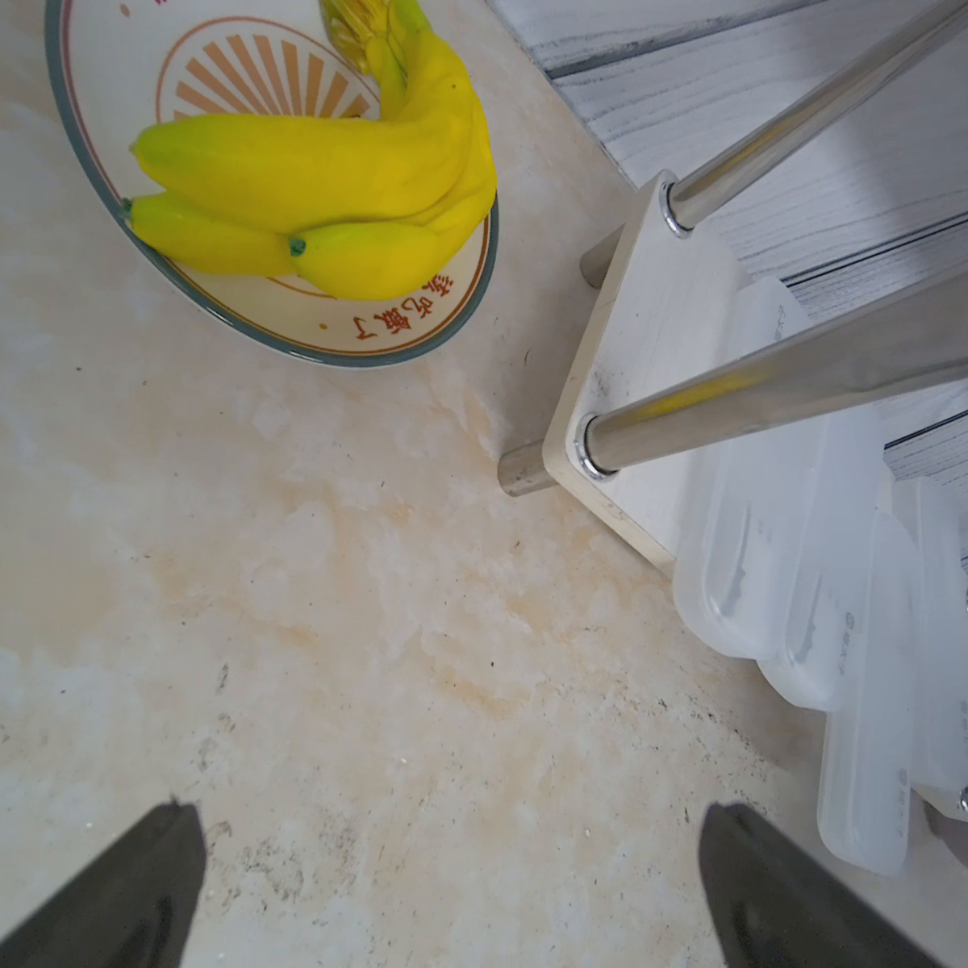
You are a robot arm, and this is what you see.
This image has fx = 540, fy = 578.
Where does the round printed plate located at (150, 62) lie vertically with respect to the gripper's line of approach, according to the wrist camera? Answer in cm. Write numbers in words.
Fourteen centimetres up.
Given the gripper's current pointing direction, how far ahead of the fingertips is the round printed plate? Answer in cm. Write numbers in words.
Twenty-one centimetres.
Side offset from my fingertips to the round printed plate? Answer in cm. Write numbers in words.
Twelve centimetres left.
